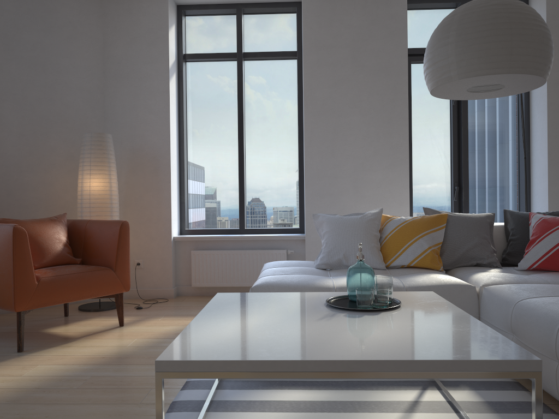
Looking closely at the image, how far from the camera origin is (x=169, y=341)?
3.21 meters

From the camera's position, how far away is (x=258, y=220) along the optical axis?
16.9 ft

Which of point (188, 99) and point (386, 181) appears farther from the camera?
point (188, 99)

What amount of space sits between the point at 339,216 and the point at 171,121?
6.86 ft

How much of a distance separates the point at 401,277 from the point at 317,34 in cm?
269

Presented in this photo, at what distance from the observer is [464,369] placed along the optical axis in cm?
136

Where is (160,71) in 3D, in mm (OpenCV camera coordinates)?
(-1161, -1342, 4712)

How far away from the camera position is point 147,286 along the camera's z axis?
15.5 ft

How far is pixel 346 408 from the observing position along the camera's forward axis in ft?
6.79

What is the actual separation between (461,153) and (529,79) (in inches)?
110

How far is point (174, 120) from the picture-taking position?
192 inches

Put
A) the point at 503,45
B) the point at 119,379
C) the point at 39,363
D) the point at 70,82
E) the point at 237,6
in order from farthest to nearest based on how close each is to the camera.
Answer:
1. the point at 237,6
2. the point at 70,82
3. the point at 39,363
4. the point at 119,379
5. the point at 503,45

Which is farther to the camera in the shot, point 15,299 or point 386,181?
point 386,181

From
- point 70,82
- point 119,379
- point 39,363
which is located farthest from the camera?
point 70,82

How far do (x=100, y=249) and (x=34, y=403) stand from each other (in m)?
1.56

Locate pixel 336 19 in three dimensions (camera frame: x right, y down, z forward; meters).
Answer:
(0.54, -1.82, 4.65)

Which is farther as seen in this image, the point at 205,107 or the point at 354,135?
the point at 205,107

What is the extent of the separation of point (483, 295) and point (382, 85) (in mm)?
2523

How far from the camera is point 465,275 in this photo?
10.4 ft

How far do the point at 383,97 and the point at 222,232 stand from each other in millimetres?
2096

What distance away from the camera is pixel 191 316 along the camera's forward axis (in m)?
3.92

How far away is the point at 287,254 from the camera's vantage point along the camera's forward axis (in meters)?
4.76

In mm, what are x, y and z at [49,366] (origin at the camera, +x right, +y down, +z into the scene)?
(-1292, 884, 2725)
